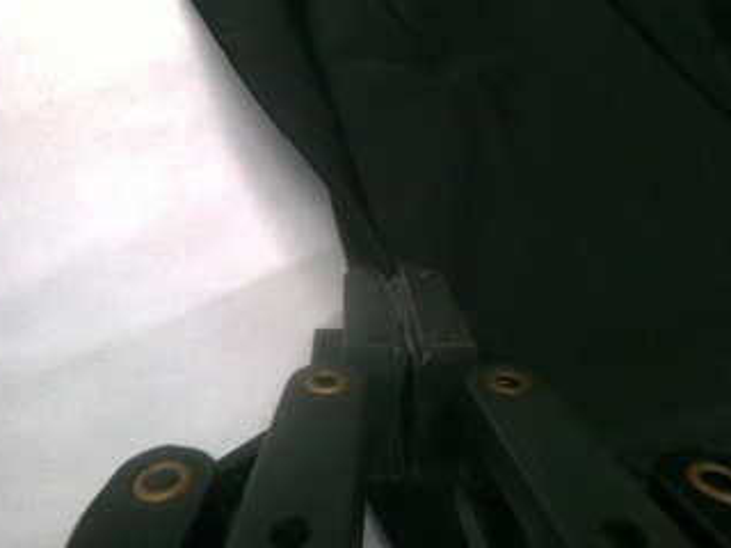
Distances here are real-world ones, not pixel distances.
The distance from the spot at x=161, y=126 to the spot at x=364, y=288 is 7 centimeters.
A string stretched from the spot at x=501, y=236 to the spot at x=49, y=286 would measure 10 centimeters.
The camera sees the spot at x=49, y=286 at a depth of 10 centimeters.
